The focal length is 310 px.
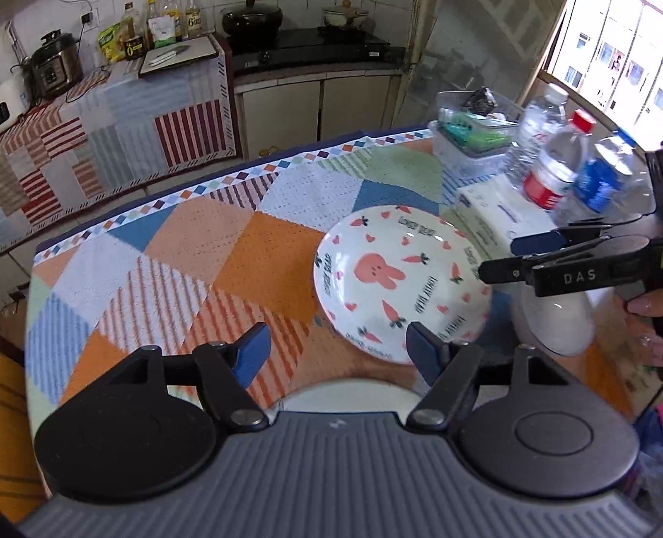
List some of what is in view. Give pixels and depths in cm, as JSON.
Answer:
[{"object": "patchwork tablecloth", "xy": [173, 265], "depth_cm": 34.7}]

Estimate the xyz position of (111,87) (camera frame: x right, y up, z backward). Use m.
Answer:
(-0.735, 0.548, -0.705)

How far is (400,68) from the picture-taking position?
3.868ft

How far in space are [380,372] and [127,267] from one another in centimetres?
33.5

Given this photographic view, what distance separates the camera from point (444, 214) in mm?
425

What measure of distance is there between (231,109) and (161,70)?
1.063 ft

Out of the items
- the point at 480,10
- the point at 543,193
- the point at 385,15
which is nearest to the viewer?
the point at 543,193

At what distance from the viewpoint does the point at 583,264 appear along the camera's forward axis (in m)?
0.138

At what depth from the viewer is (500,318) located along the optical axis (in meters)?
0.328

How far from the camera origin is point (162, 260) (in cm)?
34.9

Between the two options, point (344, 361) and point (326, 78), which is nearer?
point (344, 361)

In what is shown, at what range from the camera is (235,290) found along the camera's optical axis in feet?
1.096

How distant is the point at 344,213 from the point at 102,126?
98.3 cm

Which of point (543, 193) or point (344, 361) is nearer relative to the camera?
point (344, 361)

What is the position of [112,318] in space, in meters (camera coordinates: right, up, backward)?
(-0.268, -0.077, -0.295)

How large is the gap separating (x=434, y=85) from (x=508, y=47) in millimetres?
332

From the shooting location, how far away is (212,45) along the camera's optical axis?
864 mm

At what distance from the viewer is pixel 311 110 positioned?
1186 mm
